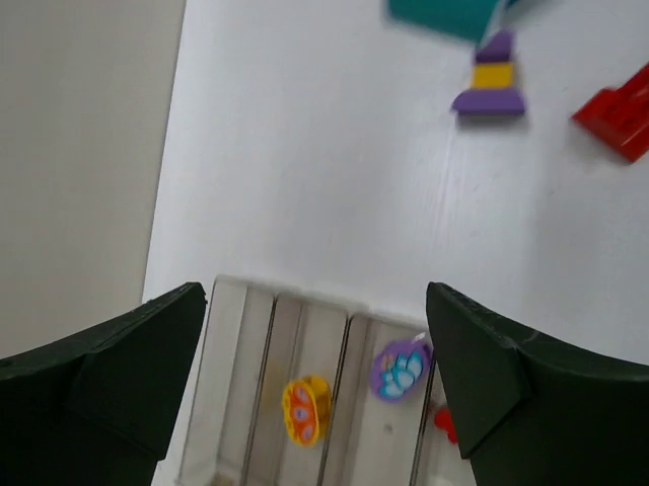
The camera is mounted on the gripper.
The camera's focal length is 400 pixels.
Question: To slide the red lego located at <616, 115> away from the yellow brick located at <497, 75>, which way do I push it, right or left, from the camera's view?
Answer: right

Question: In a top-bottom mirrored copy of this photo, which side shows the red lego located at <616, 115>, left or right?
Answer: right

